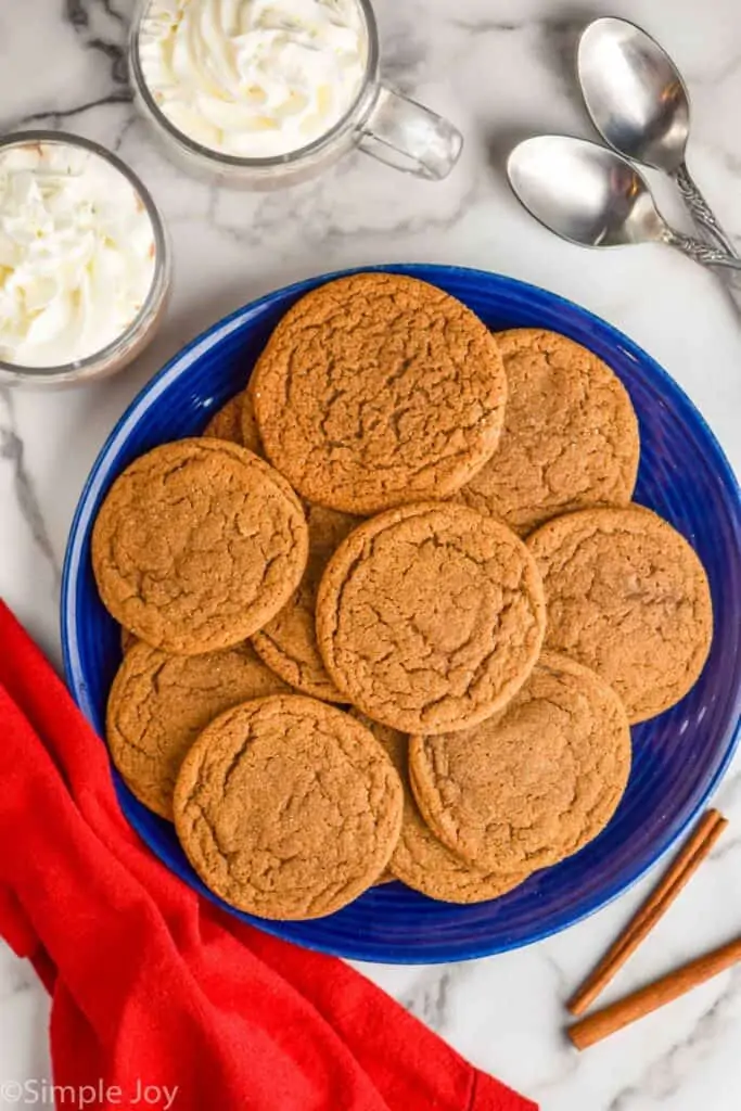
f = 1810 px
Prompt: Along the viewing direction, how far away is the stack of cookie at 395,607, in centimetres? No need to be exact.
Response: Approximately 60 cm.

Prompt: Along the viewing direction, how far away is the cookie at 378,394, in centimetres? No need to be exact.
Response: Approximately 60 cm.

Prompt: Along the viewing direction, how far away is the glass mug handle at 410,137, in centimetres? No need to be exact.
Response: Approximately 60 cm.

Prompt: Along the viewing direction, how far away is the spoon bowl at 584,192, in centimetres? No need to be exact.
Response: Approximately 63 cm.

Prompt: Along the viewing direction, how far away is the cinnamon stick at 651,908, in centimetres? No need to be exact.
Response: Approximately 64 cm.

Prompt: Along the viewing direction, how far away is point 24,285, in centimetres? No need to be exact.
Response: Approximately 57 cm.

